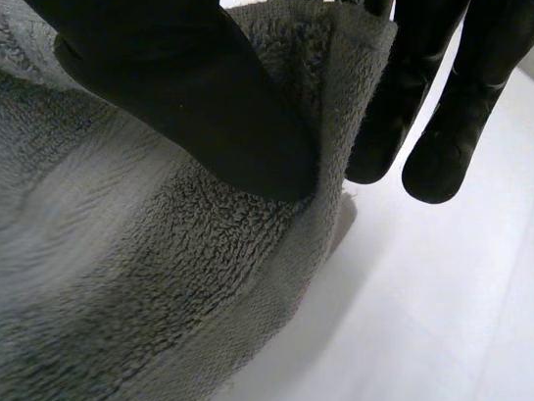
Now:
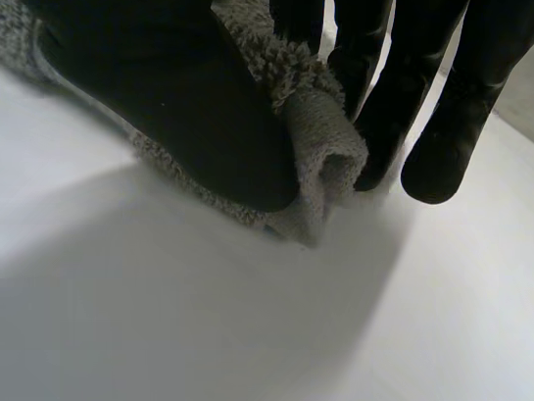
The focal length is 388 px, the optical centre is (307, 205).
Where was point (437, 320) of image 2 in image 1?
[422, 265]
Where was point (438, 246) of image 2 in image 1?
[434, 222]
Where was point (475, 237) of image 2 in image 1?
[464, 215]
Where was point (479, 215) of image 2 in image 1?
[473, 198]
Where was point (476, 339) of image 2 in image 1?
[444, 277]
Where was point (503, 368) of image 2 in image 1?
[457, 293]
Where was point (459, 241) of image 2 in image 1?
[450, 218]
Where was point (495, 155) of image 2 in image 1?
[515, 138]
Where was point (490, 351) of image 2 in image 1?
[451, 284]
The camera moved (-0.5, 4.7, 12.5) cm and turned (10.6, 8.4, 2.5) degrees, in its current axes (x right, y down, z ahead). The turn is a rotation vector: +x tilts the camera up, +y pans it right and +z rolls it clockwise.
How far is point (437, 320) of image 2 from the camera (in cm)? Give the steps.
Same point in image 1: (422, 265)
Lens distortion: small
Corrected for the turn = (422, 265) rotated by (-10.6, -8.4, -2.5) degrees = (370, 334)
Disparity in x = 370 - 437 = -67 px
Pixels from centre = 370 - 307 = 63 px
Depth = (focal length * move right - pixels from centre * move ahead) / disparity = (388 * (-0.5) - 63 * 12.5) / (-67) = (-194 - 787.5) / (-67) = -981.5 / (-67) = 14.6 cm
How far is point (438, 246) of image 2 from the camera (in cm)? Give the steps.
Same point in image 1: (434, 222)
Lens distortion: small
Corrected for the turn = (434, 222) rotated by (-10.6, -8.4, -2.5) degrees = (378, 289)
Disparity in x = 378 - 438 = -60 px
Pixels from centre = 378 - 307 = 71 px
Depth = (focal length * move right - pixels from centre * move ahead) / disparity = (388 * (-0.5) - 71 * 12.5) / (-60) = (-194 - 887.5) / (-60) = -1081.5 / (-60) = 18.0 cm
